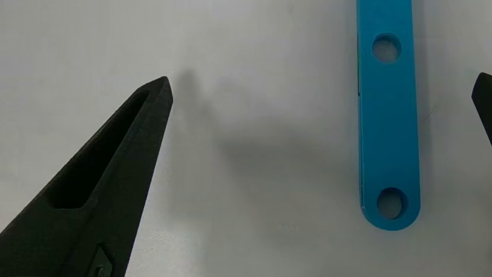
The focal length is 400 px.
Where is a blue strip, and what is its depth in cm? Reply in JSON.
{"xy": [384, 5], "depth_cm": 13.3}
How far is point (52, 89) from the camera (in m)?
0.14
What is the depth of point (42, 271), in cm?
6.6
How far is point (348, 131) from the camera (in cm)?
13.5
